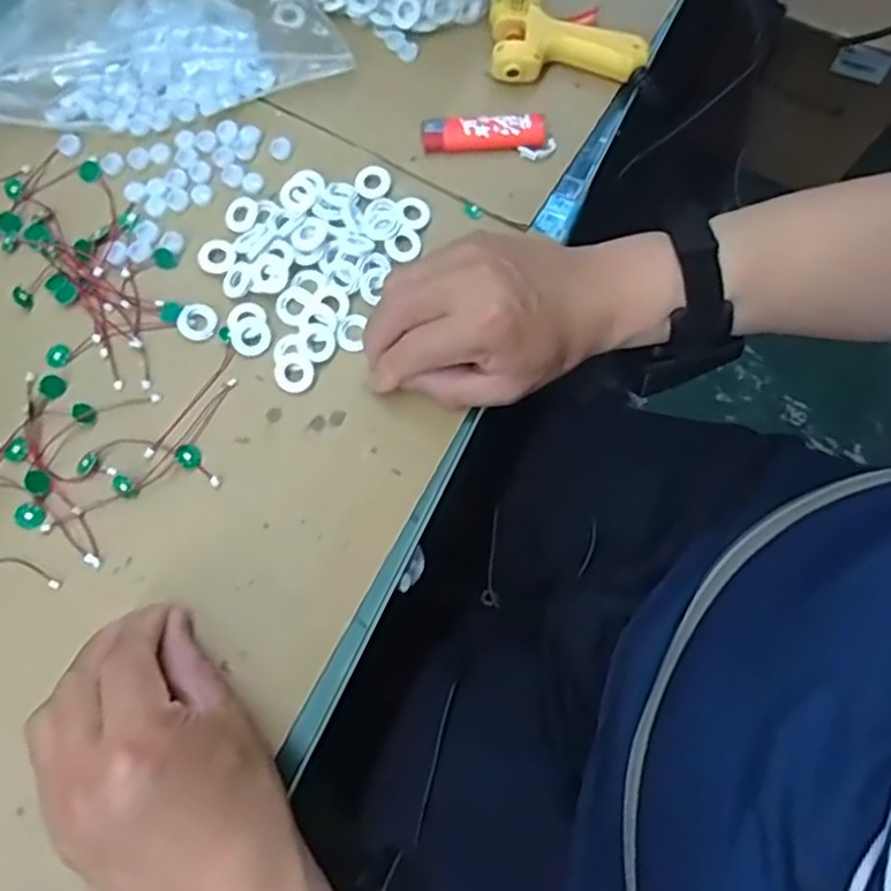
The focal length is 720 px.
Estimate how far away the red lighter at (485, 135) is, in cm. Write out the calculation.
Opposite edges: (421, 136), (547, 131)
Actual size ≈ 8.3 cm
Size in pixels = √((547 - 421)² + (136 - 131)²) = 126 px
Distance = focal length × actual size / size in pixels = 720 × 8.3 / 126 = 47.4 cm
